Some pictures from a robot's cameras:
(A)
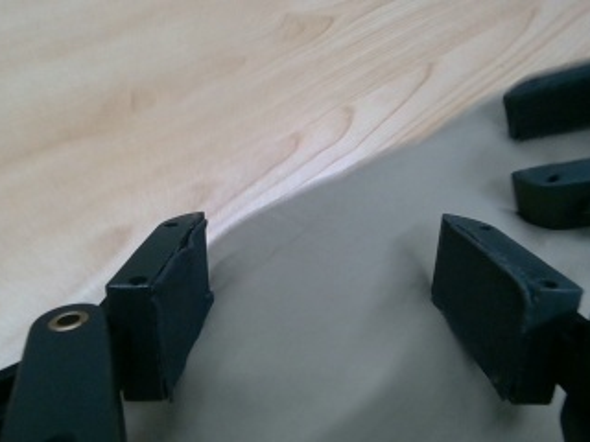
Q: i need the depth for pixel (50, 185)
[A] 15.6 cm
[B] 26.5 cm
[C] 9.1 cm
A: [A] 15.6 cm
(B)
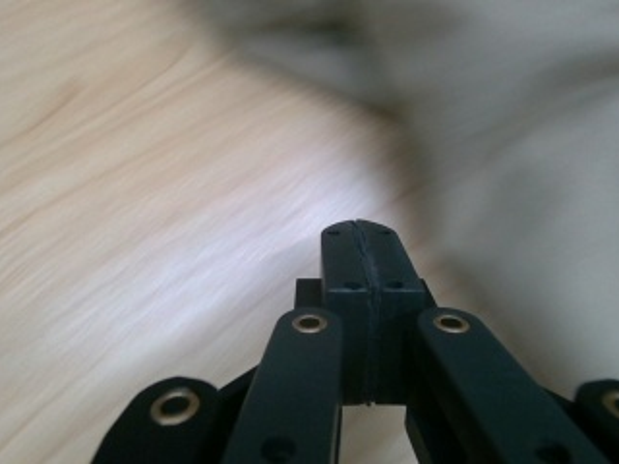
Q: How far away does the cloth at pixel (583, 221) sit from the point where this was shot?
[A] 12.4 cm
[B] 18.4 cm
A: [A] 12.4 cm
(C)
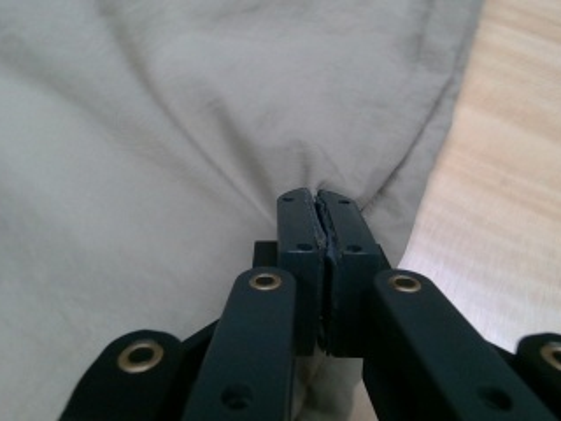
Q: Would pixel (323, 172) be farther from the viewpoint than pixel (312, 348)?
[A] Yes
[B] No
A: [A] Yes
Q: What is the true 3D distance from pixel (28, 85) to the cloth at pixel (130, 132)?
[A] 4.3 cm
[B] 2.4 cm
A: [A] 4.3 cm
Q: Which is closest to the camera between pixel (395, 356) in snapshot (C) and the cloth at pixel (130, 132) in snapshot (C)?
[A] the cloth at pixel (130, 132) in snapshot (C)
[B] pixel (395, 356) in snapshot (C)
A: [B] pixel (395, 356) in snapshot (C)
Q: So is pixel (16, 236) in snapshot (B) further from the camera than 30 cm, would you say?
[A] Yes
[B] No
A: [B] No
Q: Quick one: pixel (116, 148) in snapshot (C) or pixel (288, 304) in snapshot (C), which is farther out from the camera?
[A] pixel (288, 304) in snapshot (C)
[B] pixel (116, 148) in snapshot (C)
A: [B] pixel (116, 148) in snapshot (C)
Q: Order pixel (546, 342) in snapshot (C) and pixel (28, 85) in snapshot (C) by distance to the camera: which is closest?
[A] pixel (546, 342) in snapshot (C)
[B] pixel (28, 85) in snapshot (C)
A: [A] pixel (546, 342) in snapshot (C)
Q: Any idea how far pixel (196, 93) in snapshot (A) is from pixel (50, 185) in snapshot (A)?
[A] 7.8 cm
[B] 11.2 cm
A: [A] 7.8 cm
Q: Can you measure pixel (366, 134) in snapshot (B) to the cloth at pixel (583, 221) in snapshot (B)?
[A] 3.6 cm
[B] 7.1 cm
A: [B] 7.1 cm
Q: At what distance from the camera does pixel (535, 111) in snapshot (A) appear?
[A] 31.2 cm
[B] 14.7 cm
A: [B] 14.7 cm
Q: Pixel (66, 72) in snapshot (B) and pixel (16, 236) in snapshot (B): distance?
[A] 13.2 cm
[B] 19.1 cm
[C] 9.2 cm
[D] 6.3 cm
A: [D] 6.3 cm
